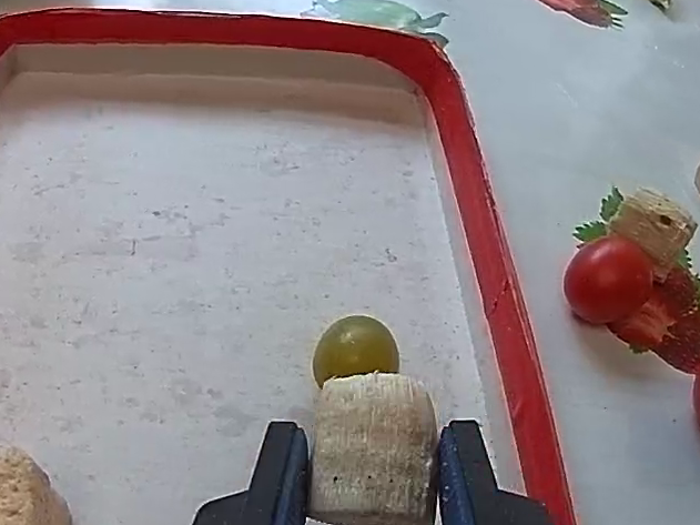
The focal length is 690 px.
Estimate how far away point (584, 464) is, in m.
0.210
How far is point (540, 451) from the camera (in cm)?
18.5
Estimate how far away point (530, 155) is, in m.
0.305
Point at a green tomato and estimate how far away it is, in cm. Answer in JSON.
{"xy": [357, 345], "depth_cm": 19.5}
